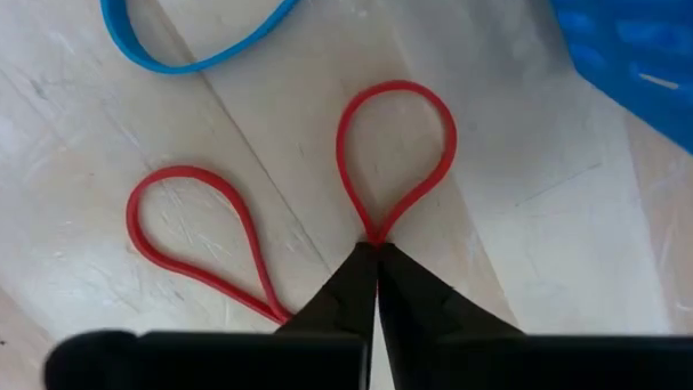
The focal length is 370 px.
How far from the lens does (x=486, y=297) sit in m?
0.104

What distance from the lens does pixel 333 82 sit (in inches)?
3.09

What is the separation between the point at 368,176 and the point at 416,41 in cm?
3.1

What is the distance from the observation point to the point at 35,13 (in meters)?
0.071

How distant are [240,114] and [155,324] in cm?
6.7

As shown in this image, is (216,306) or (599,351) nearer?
(599,351)

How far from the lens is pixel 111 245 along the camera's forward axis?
93 millimetres

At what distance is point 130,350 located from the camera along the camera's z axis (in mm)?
35

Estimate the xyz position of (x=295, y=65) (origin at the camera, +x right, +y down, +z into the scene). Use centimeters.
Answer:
(-1.1, -2.7, 7.7)

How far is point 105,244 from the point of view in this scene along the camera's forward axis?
9.3cm

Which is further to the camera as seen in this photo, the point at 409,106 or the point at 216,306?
the point at 216,306

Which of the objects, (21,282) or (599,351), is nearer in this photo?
(599,351)

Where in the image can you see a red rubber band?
(396, 147)

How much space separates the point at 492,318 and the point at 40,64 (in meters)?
0.101

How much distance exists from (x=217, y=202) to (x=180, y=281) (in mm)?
27

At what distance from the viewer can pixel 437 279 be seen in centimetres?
7.9

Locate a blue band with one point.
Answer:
(192, 45)

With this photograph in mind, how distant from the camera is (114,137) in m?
0.082

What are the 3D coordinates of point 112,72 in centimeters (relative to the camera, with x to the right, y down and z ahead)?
(-4.9, -2.6, 7.6)
